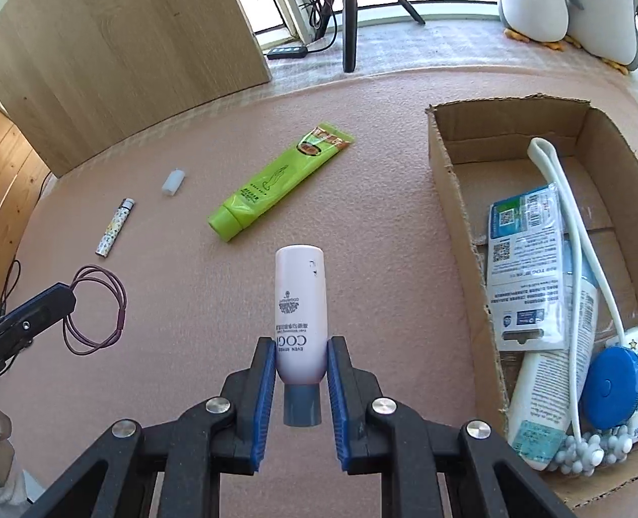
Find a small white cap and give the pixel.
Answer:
(174,181)

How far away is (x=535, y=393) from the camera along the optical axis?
4.99 inches

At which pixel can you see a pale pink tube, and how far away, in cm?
[300,310], 11.5 cm

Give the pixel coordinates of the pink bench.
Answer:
(178, 320)

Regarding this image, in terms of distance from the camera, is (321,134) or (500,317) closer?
(500,317)

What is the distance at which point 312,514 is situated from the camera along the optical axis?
0.505 feet

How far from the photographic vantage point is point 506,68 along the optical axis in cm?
28.5

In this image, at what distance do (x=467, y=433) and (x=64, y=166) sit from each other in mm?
768

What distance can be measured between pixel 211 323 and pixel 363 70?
345 millimetres

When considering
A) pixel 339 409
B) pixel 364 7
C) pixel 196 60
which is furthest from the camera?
pixel 364 7

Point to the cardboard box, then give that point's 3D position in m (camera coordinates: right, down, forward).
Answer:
(460,199), at (0.077, -0.033, 0.156)

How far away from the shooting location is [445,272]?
0.679 ft

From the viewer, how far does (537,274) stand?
0.497ft

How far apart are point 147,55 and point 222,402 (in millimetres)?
481

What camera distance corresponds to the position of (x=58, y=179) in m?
0.51

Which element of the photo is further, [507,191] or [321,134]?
[321,134]

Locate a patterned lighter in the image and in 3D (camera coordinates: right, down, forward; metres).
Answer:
(115, 227), at (-0.249, -0.041, 0.323)

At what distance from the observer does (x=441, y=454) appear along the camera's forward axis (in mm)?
62

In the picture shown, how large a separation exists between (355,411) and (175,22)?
0.47 meters

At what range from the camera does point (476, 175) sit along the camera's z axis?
22.7 centimetres

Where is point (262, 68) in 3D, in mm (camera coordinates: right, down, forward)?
(-74, -264, 368)

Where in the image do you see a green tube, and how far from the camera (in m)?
(279, 181), 0.268 m

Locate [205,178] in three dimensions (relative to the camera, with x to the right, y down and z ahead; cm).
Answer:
(-12.4, -8.9, 32.0)
